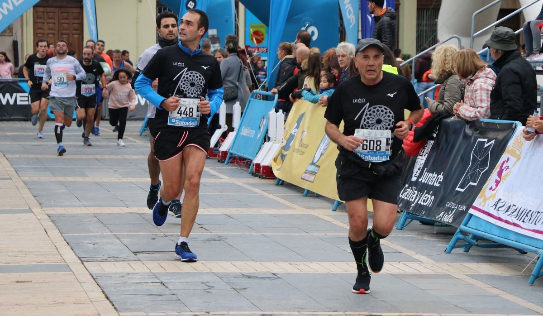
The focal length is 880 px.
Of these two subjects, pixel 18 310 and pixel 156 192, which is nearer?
pixel 18 310

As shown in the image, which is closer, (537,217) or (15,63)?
(537,217)

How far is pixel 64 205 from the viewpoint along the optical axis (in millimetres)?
9766

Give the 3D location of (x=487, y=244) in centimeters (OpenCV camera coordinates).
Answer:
(192, 77, 784)

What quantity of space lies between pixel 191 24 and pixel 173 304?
2625 millimetres

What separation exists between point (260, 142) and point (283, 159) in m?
1.28

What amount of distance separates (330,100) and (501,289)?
1874 mm

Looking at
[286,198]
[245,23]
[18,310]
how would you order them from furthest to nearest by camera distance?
[245,23], [286,198], [18,310]

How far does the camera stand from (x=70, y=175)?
12633mm

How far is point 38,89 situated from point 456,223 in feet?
45.4

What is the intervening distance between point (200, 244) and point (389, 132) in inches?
93.8

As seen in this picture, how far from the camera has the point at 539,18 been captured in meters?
11.9

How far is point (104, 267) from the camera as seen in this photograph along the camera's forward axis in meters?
6.66

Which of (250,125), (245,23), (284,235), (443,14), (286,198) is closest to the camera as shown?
(284,235)

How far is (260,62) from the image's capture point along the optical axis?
2570 cm

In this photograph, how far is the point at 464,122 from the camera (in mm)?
8398

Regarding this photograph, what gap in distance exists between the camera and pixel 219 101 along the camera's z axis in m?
7.58

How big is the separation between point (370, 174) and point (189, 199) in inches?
64.3

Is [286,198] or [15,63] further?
[15,63]

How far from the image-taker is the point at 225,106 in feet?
51.6

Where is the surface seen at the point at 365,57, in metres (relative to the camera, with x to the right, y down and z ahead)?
(0.65, -0.69, 6.05)

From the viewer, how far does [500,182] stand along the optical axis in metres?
7.55

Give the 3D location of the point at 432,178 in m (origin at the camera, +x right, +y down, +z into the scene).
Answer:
(1.59, 0.20, 8.67)
